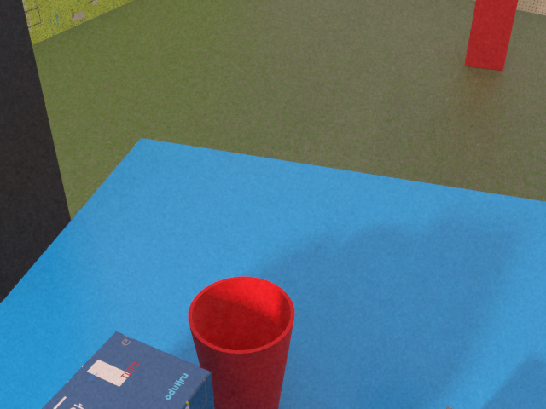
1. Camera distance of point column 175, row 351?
63.8 centimeters
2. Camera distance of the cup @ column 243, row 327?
57.6 centimeters
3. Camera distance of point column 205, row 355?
50.8 centimeters
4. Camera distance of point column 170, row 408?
34.8 centimeters
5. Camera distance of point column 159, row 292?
70.0 centimeters
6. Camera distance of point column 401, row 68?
286.1 centimeters
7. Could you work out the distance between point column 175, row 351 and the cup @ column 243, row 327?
9.6 centimeters
